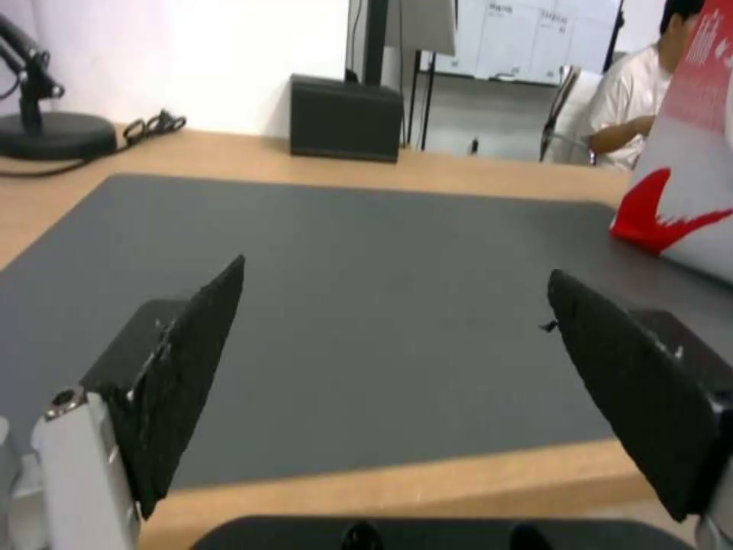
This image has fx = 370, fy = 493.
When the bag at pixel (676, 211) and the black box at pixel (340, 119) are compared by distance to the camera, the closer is the bag.
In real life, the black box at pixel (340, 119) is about 20 centimeters long.
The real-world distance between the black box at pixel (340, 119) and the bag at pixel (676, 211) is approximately 49 centimeters.
